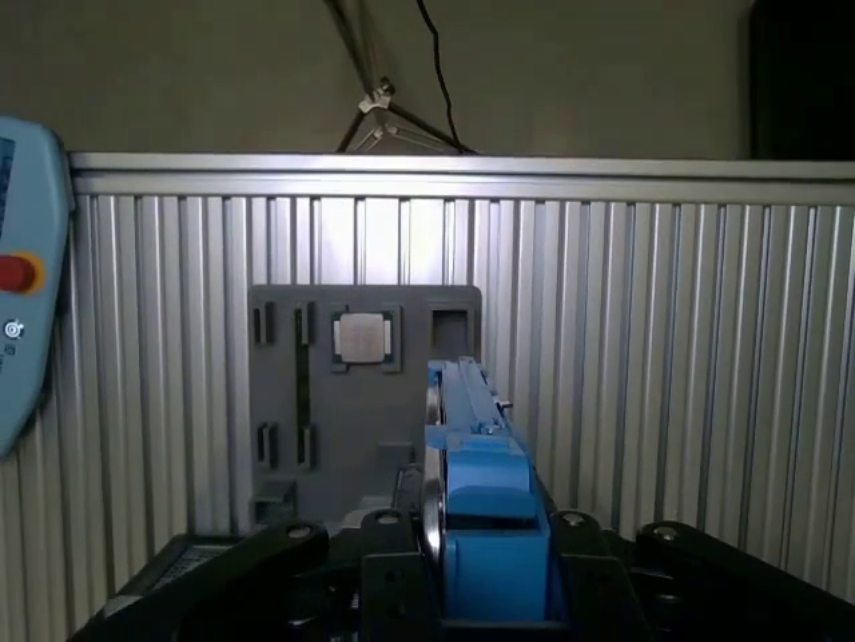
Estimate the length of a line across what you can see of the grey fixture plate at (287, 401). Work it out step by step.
Real size: about 19.6 cm
Opposite edges: (364, 501), (365, 284)
Size in the image = sqrt((365 - 364)^2 + (501 - 284)^2) = 217 px
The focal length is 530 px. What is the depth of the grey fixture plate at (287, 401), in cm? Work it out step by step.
Depth = focal length * real size / size in the image = 530 * 19.6 / 217 = 47.9 cm
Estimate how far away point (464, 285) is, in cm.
46.3
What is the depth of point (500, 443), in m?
0.130
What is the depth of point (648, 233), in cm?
46.1
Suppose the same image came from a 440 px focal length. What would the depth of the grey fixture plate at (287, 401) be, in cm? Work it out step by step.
Depth = focal length * real size / size in the image = 440 * 19.6 / 217 = 39.7 cm
